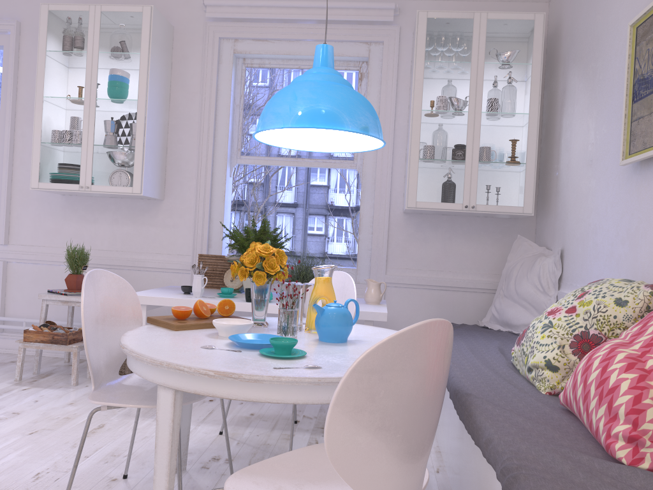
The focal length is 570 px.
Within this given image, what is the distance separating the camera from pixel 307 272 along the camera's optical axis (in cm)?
355

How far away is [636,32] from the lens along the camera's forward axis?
241cm

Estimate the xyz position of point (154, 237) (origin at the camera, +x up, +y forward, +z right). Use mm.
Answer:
(56, 4285, -1307)

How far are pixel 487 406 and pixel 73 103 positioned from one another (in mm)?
3450

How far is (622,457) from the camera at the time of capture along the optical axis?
4.40 ft

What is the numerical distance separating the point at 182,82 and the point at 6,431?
105 inches

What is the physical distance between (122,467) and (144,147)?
7.41 feet

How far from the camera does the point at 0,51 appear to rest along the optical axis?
587 cm

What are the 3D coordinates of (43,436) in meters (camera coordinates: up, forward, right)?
(-0.90, 2.65, -1.33)

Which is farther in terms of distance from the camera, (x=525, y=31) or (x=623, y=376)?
(x=525, y=31)

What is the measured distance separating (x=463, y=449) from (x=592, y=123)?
6.31 ft

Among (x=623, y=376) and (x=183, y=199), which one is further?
(x=183, y=199)

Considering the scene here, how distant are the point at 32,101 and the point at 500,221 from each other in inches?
144

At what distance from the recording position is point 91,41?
12.9ft

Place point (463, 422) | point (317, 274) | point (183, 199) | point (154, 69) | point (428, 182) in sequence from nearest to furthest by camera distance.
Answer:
point (463, 422) < point (317, 274) < point (428, 182) < point (154, 69) < point (183, 199)

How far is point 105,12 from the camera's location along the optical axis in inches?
154

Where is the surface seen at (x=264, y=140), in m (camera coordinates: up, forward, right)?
(0.46, 2.52, -0.28)

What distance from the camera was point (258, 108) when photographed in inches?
172

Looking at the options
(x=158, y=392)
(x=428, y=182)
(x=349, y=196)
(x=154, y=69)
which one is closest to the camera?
(x=158, y=392)

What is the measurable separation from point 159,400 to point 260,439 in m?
1.28

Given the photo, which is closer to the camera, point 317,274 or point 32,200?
point 317,274

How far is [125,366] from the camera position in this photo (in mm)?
3713

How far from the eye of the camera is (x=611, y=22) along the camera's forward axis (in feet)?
9.35
